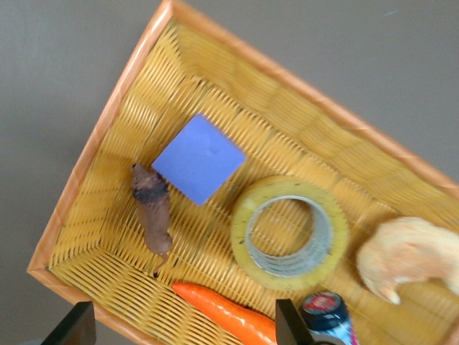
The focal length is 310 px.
If the gripper's shell got scuffed by the yellow tape roll, which side, right or left in the camera's view, would the scuff most likely be on? Return JSON.
Answer:
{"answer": "right"}
To push the yellow tape roll away from the gripper, which side of it should your hand go on, right or left, as seen from the camera? Return JSON.
Answer:
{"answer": "left"}
